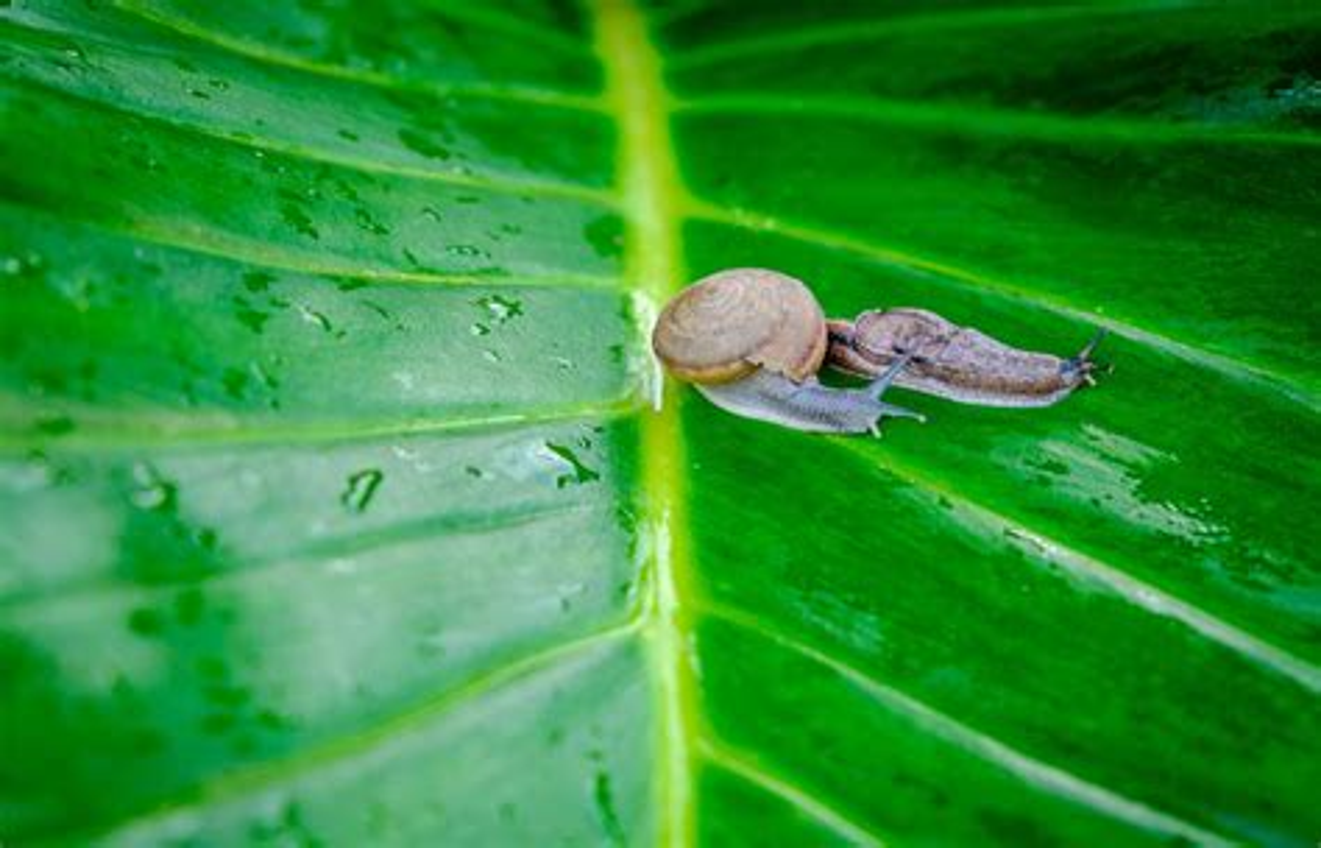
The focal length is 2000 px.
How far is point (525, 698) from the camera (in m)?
0.245
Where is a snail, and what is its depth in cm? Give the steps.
Location: (954, 361)
Edge pixels: (831, 338), (1093, 383)
Size in pixels = √((1093 − 831)² + (383 − 338)²) = 266 px
Real size ≈ 3.9 cm
Distance from the camera = focal length × real size ÷ size in pixels = 2000 × 3.9 ÷ 266 = 29.3 cm
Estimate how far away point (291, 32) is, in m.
0.327
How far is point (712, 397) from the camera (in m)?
0.288
